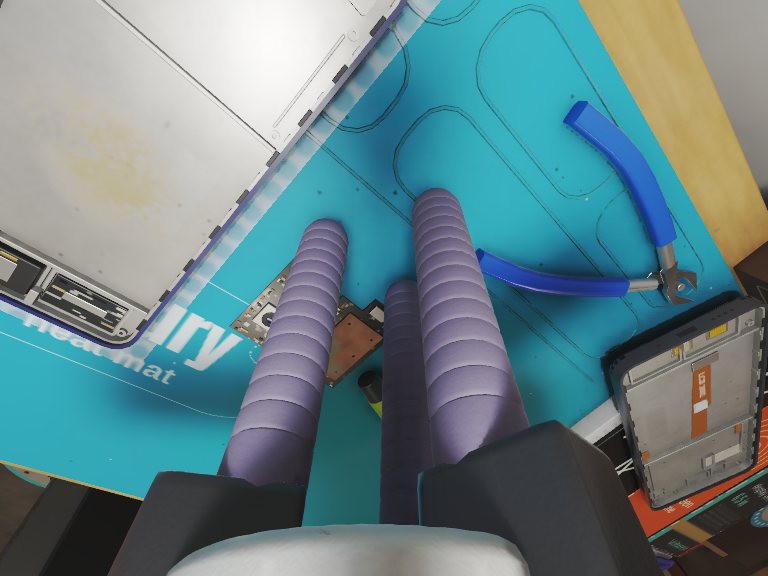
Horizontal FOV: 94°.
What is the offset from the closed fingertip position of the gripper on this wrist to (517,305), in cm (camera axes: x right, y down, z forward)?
(6.2, 2.6, 3.0)

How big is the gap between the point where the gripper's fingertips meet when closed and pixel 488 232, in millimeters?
43

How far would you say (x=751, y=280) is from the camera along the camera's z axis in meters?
0.18

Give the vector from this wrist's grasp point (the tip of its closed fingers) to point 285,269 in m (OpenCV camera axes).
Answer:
(-0.041, 0.011, 0.001)

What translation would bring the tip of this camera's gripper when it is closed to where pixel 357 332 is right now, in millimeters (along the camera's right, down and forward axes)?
(-14, 38, 20)

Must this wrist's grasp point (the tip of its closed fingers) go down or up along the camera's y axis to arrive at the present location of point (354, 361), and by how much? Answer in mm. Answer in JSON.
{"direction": "down", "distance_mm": 53}

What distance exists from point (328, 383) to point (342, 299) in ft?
0.16

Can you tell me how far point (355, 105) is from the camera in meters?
0.12

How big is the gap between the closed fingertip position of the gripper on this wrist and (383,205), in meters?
0.01

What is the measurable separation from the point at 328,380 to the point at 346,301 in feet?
0.15

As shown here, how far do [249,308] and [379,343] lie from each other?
0.06m

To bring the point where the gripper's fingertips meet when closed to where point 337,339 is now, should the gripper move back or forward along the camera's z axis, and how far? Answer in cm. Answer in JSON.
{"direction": "forward", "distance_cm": 2.0}

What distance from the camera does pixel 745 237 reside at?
17.6 cm

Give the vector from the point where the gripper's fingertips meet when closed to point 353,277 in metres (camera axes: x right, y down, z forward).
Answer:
(-0.015, 0.014, 0.009)

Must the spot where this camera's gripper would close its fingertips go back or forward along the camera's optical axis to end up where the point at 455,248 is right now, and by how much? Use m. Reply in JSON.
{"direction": "back", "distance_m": 0.049}

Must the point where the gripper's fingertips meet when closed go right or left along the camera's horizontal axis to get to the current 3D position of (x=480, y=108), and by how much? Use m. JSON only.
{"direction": "right", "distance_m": 0.032}

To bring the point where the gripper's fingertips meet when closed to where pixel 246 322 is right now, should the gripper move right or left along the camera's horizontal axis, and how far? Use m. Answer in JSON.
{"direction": "left", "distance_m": 0.060}

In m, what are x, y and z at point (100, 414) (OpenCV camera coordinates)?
(-0.129, 0.058, 0.162)

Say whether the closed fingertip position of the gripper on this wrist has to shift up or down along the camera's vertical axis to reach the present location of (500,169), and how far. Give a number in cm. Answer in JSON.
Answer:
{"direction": "up", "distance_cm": 2.7}

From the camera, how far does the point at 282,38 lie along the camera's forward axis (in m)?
0.10
